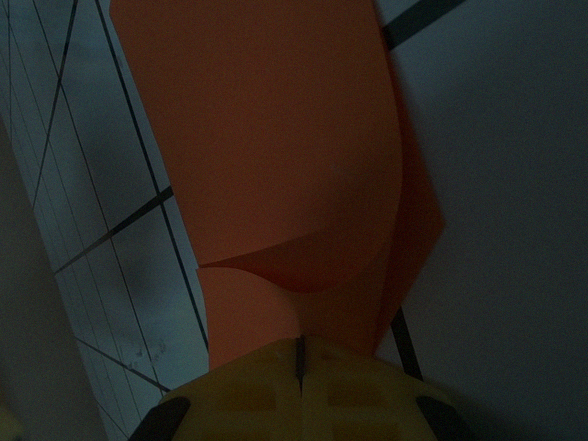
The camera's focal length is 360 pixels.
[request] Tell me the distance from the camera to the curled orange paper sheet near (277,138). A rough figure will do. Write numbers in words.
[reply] eight centimetres
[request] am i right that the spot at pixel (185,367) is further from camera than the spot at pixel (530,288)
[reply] yes
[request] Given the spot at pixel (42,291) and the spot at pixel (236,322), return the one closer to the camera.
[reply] the spot at pixel (236,322)
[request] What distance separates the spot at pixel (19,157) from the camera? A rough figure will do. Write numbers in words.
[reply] fifty centimetres
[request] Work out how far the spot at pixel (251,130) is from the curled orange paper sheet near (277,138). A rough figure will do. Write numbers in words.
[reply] one centimetre
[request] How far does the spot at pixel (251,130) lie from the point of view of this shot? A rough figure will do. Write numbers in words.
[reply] nine centimetres
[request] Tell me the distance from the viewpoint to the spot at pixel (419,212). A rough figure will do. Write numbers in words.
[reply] six centimetres
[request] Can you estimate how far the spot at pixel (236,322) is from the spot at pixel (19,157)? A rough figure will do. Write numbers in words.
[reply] fifty-four centimetres
